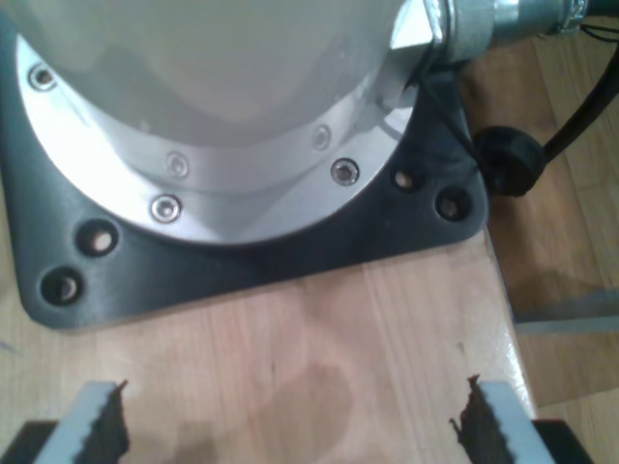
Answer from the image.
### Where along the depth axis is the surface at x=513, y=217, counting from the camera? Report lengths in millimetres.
1016 millimetres

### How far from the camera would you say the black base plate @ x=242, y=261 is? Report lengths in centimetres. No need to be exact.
17 centimetres

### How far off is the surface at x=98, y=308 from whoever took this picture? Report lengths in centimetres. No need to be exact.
18 centimetres

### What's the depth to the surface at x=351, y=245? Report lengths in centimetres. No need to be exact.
17 centimetres

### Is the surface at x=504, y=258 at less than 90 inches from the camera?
Yep

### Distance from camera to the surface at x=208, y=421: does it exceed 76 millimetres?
Yep

